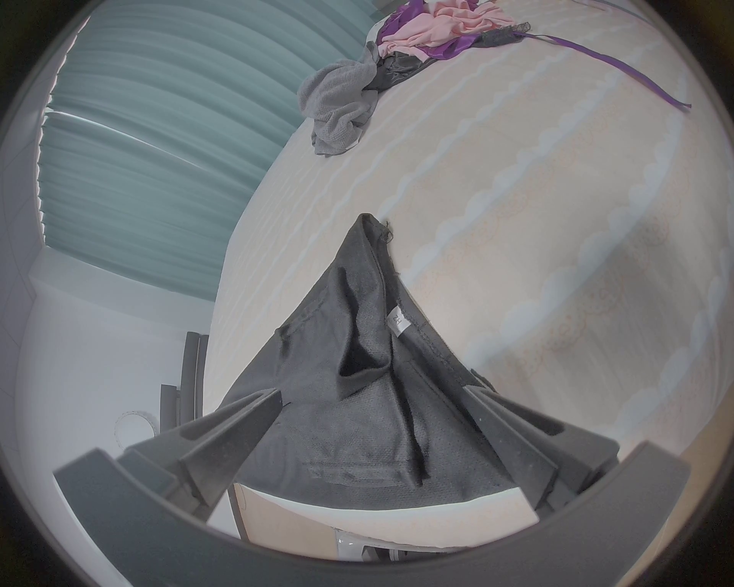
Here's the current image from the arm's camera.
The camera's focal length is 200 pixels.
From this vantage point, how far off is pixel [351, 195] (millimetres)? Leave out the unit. 235
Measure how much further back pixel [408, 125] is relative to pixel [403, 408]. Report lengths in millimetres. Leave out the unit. 89
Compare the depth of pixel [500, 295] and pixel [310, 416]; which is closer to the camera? pixel [500, 295]
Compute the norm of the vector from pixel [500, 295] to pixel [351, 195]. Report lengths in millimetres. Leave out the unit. 207
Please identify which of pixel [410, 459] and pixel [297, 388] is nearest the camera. pixel [410, 459]
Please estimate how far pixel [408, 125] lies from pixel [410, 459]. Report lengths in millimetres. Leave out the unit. 325
